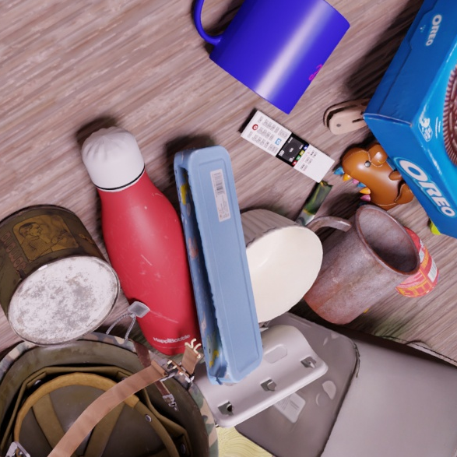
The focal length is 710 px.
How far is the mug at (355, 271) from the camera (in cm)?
76.0
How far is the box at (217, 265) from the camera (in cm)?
62.7
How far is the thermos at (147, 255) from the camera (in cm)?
62.0
